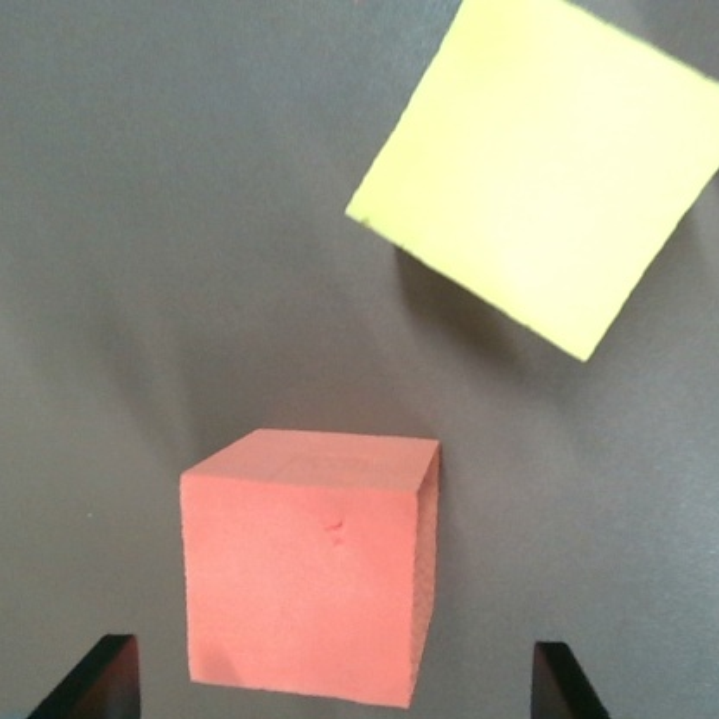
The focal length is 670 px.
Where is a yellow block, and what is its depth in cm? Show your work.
Pixel: (552, 147)
Opposite edges: (468, 289), (624, 34)
Size in the image = √((624 - 468)² + (289 - 34)²) = 299 px
Physical size ≈ 5.9 cm
Distance = focal length · physical size / size in the image = 670 · 5.9 / 299 = 13.2 cm
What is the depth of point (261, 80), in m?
0.207
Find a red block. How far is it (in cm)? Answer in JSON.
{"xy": [306, 526], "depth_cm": 16.8}
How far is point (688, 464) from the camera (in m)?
0.204
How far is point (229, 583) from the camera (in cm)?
17.5
